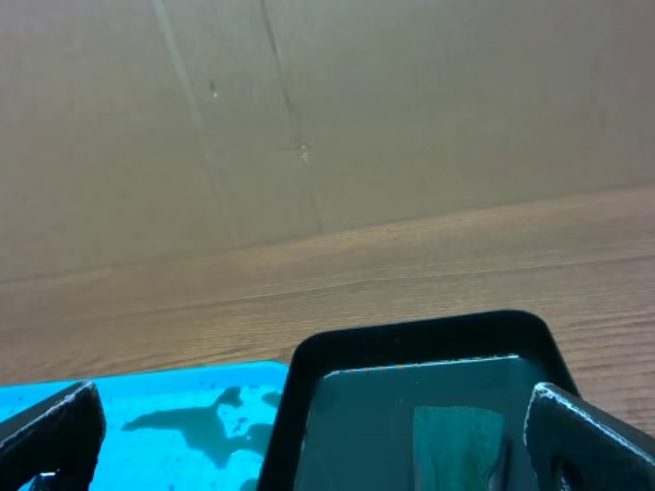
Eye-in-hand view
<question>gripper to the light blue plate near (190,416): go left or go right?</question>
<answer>left</answer>
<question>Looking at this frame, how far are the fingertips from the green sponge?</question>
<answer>about 20.0 cm</answer>
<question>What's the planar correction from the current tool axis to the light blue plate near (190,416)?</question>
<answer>left: 10.5 cm / down: 21.7 cm</answer>
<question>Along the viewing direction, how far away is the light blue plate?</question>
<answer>about 37.3 cm</answer>
